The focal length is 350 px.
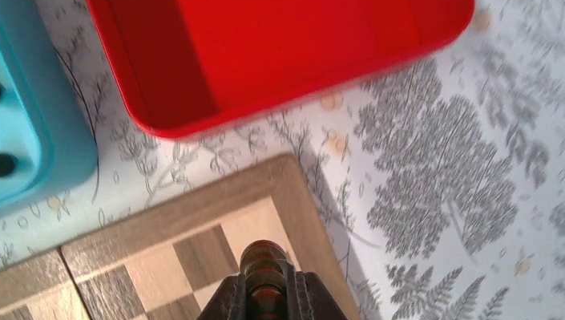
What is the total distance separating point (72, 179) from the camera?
7.50 inches

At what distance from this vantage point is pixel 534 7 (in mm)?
248

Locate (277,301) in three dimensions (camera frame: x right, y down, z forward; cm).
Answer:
(-0.1, 3.1, 7.4)

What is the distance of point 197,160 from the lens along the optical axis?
21.9 cm

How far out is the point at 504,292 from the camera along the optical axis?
245mm

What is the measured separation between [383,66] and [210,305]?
150mm

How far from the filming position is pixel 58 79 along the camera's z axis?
19.5 cm

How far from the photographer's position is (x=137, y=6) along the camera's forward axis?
211mm

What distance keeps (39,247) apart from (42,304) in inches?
1.55

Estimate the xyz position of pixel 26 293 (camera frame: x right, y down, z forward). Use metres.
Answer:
(-0.143, 0.075, 0.182)

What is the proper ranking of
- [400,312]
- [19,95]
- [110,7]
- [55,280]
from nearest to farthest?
[19,95], [55,280], [110,7], [400,312]

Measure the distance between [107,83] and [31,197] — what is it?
0.271 feet

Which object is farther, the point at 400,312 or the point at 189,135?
the point at 400,312

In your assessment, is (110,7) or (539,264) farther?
(539,264)

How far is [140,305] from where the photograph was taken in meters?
0.19

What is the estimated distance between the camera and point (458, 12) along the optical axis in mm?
191

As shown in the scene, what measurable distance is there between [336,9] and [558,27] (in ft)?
0.52

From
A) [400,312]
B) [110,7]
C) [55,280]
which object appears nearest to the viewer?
[55,280]

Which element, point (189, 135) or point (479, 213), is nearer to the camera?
point (189, 135)

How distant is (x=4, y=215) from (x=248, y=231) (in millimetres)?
149

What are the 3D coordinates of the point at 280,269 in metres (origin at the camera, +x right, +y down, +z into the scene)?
(-0.001, 0.031, 0.097)

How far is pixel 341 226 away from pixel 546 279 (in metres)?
0.15

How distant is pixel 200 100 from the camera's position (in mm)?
216
